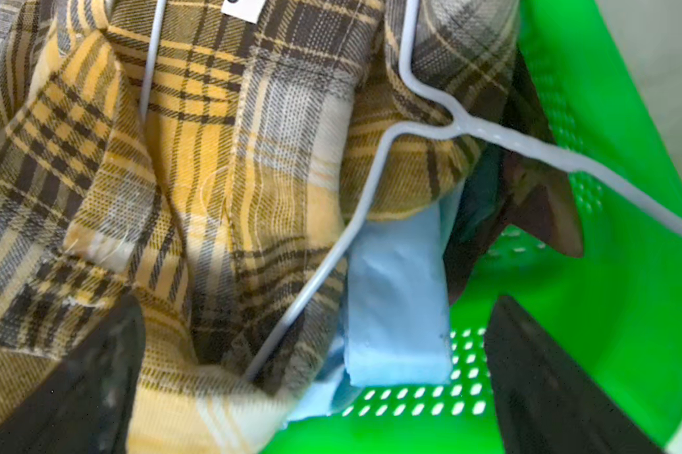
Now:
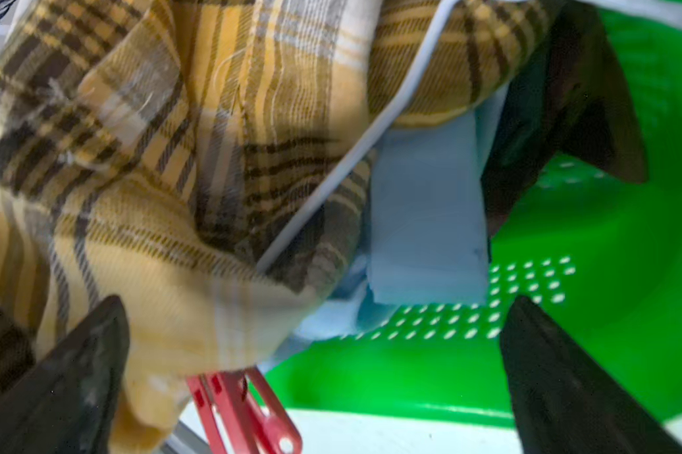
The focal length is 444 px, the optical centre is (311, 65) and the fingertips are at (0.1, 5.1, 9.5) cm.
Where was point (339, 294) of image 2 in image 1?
[320, 377]
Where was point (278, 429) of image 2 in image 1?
out of view
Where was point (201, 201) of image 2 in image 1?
[197, 299]
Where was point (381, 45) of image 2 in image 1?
[352, 156]
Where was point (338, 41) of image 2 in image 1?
[311, 164]
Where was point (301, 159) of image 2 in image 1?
[285, 255]
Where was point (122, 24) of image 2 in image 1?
[104, 137]
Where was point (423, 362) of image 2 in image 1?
[391, 439]
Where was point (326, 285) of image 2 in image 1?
[300, 385]
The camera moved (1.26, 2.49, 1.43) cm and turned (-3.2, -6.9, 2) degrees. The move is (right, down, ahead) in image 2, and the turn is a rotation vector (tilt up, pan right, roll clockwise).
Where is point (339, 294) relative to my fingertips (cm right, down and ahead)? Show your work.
In image 1: (320, 377)
Lens distortion: small, but non-square pixels can throw off triangulation
Depth by eye ≈ 14.5 cm
Right of the camera ≈ 0.9 cm
Down from the camera ≈ 7.0 cm
Offset = (right, down, depth) − fingertips = (0.9, 7.0, 14.5) − (0.1, 5.1, 9.5) = (0.8, 1.9, 5.0) cm
Between the fingers? no
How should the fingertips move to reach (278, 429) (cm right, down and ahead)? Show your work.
In image 1: out of view, so can't triangulate
Depth by eye ≈ 13.9 cm
Right of the camera ≈ -1.0 cm
Down from the camera ≈ 10.7 cm
Offset = (right, down, depth) − fingertips = (-1.0, 10.7, 13.9) − (0.1, 5.1, 9.5) = (-1.1, 5.6, 4.4) cm
Between the fingers? no
